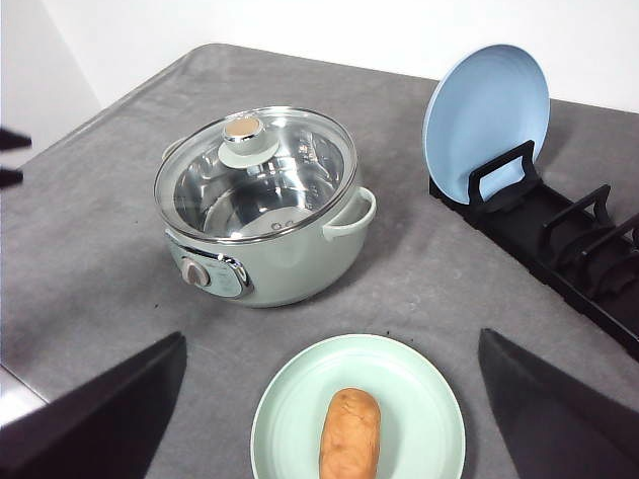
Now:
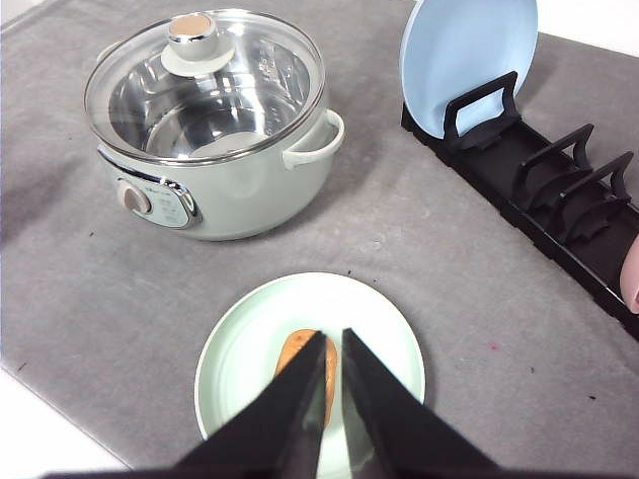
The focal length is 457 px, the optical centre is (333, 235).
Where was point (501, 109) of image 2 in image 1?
[522, 175]
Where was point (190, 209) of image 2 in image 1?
[244, 280]
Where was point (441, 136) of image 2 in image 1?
[466, 202]
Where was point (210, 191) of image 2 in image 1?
[260, 264]
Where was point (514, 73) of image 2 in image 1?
[531, 142]
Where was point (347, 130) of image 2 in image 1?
[380, 201]
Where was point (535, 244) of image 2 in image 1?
[565, 300]
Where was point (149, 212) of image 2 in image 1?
[208, 284]
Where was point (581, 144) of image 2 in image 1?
[601, 203]
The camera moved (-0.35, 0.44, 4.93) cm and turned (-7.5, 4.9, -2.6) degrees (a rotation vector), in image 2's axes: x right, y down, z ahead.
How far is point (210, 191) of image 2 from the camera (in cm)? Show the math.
Match in image 1: (260, 264)
Lens distortion: small
With the camera's turn undone = (260, 264) rotated by (7.5, -4.9, 2.6) degrees = (219, 200)
Disparity in x = 219 - 210 = 9 px, too small to triangulate
Estimated depth ~ 42.6 cm
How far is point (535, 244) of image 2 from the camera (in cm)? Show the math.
Match in image 1: (565, 300)
Lens distortion: small
With the camera's turn undone = (565, 300) rotated by (7.5, -4.9, 2.6) degrees = (514, 247)
Disparity in x = 514 - 535 = -21 px
Pixels from centre = 514 - 333 = 181 px
Depth = (focal length * move right - pixels from centre * move ahead) / disparity = (457 * (-0.35) - 181 * 4.93) / (-21) = (-159.95 - 892.33) / (-21) = -1052.28 / (-21) = 50.1 cm
